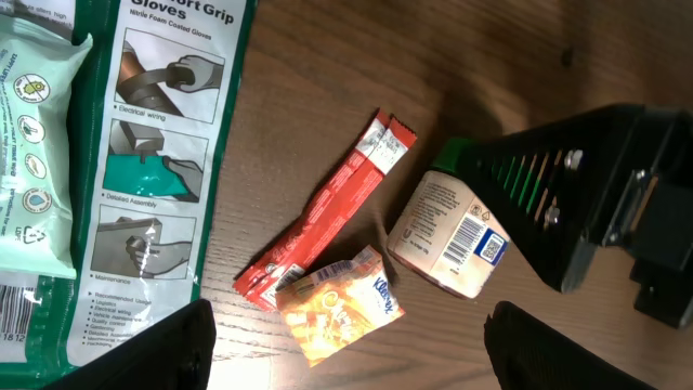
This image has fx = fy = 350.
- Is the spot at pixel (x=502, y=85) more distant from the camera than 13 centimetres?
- yes
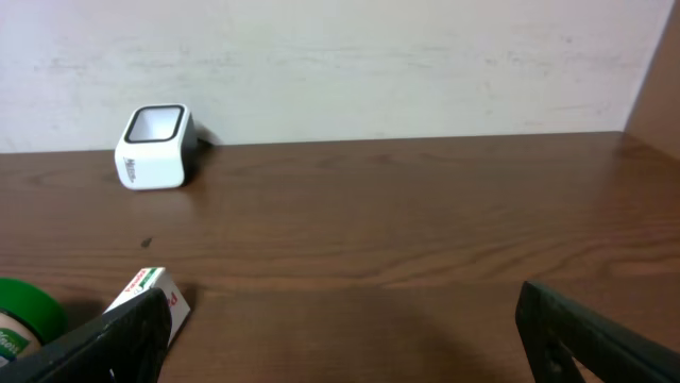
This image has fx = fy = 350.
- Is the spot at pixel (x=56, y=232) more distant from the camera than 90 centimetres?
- no
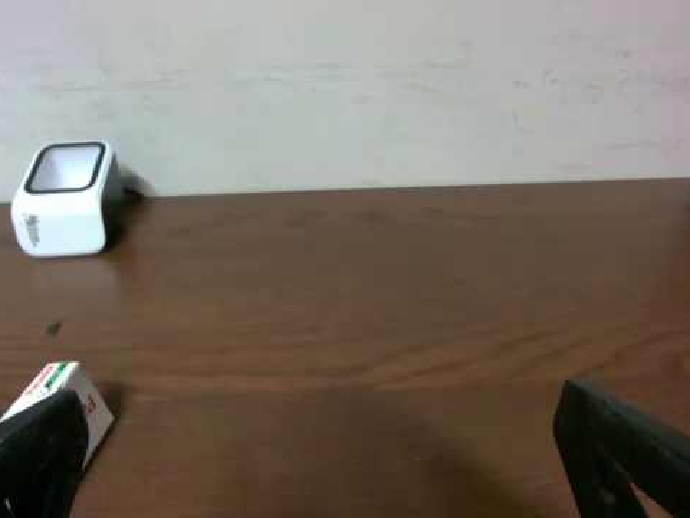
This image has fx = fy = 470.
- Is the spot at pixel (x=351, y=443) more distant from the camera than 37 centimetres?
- no
